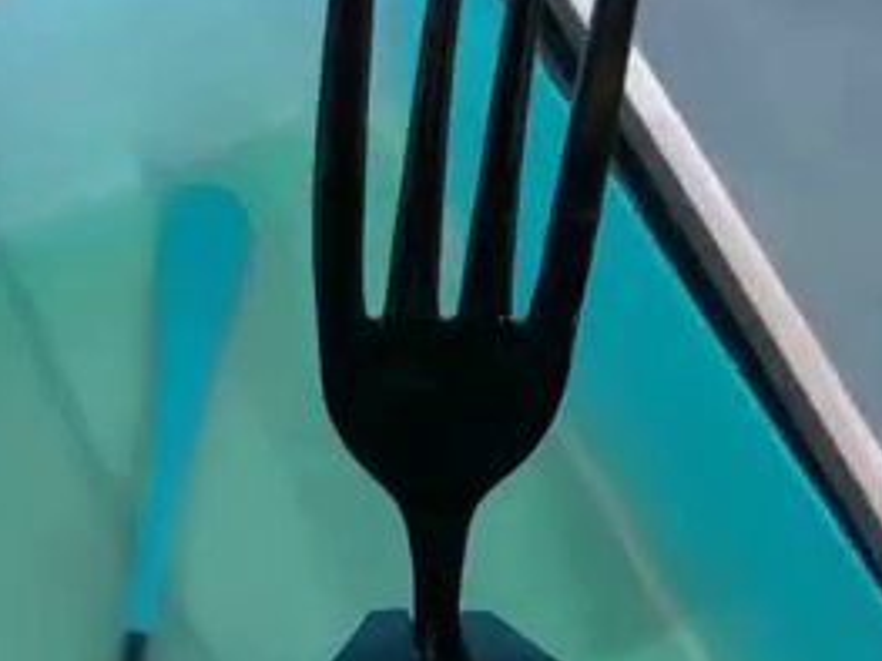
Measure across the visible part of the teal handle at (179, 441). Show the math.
Physical size ≈ 11.0 cm
Opposite edges: (157, 622), (211, 185)
Apparent size = √((211 − 157)² + (622 − 185)²) = 440 px
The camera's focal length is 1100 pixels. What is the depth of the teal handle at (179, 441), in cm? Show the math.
Distance = focal length × physical size ÷ apparent size = 1100 × 11.0 ÷ 440 = 27.5 cm
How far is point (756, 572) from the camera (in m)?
0.24
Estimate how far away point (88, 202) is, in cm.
27.4
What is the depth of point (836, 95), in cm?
137.1
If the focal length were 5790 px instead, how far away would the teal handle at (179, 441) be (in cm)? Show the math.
Distance = focal length × physical size ÷ apparent size = 5790 × 11.0 ÷ 440 = 144.8 cm
